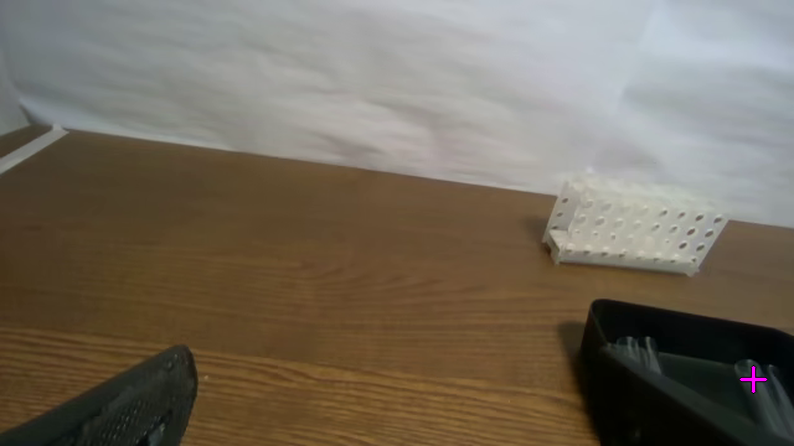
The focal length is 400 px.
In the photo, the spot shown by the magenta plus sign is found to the right of the gripper.
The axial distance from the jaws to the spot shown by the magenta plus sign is 183mm.
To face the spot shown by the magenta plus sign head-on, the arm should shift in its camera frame down.
